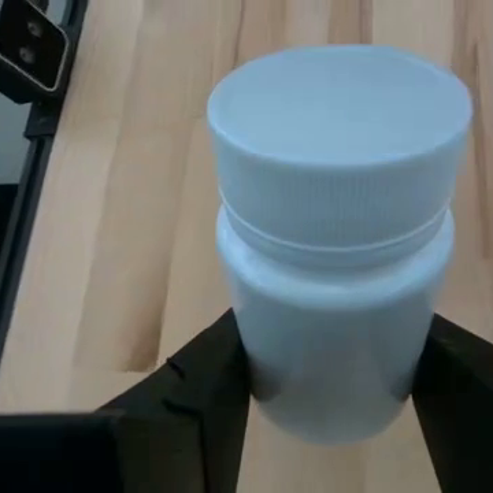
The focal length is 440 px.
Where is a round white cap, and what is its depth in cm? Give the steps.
Pixel: (340, 118)
Edge pixels: (214, 147), (464, 147)
Span in pixels = 464 - 214 = 250 px
Actual span ≈ 3.2 cm
Distance from the camera = focal length * actual span / span in pixels = 440 * 3.2 / 250 = 5.6 cm
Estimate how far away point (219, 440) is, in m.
0.071
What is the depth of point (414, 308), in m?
0.067
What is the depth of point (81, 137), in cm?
25.6
